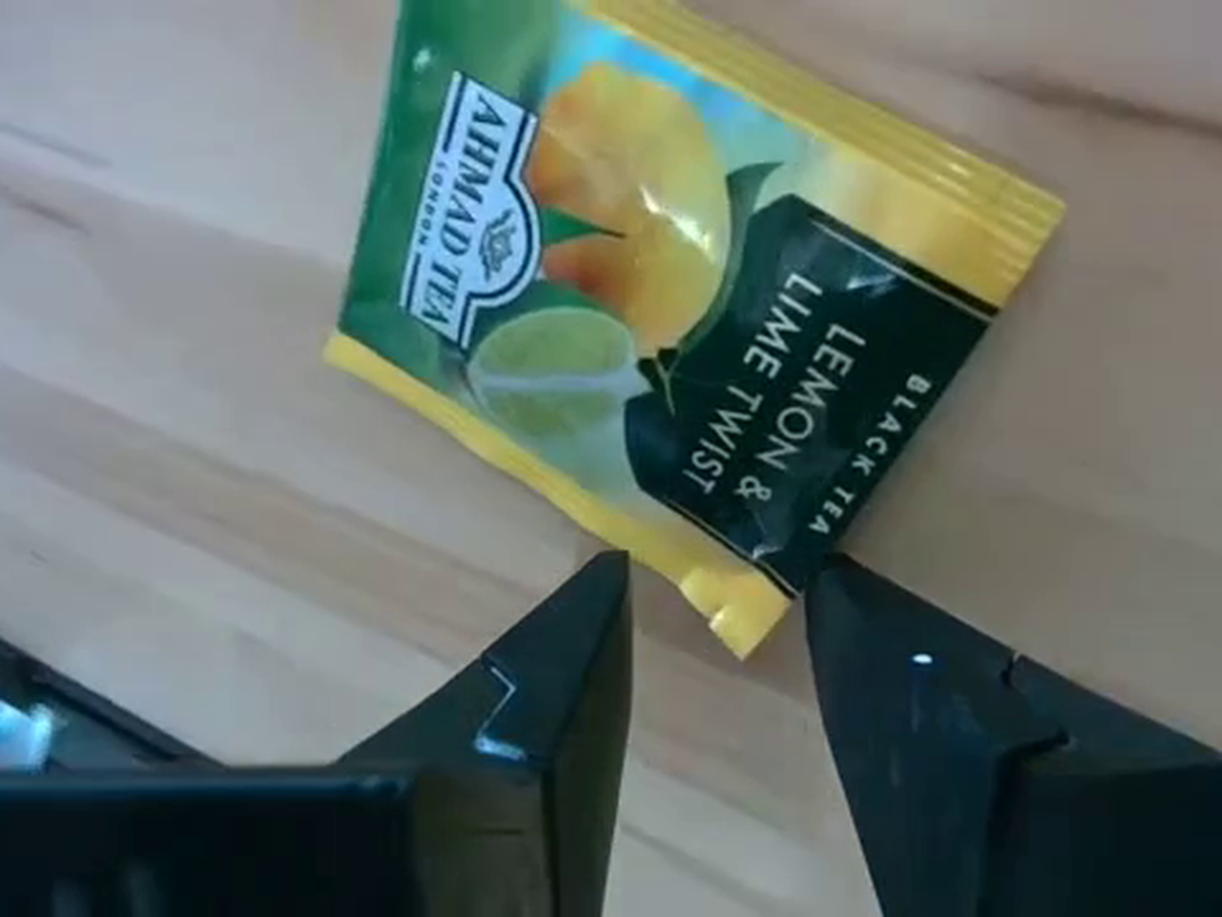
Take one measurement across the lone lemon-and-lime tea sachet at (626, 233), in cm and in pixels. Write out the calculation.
Actual span ≈ 7.2 cm
Edge pixels: (393, 68), (911, 435)
Span in pixels = sqrt((911 - 393)^2 + (435 - 68)^2) = 635 px
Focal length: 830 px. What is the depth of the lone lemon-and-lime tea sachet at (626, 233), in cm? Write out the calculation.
Distance from the camera = focal length * actual span / span in pixels = 830 * 7.2 / 635 = 9.4 cm
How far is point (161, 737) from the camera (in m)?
0.195
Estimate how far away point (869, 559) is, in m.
0.098
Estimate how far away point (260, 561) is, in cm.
15.1
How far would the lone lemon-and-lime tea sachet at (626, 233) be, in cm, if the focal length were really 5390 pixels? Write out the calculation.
Distance from the camera = focal length * actual span / span in pixels = 5390 * 7.2 / 635 = 61.1 cm
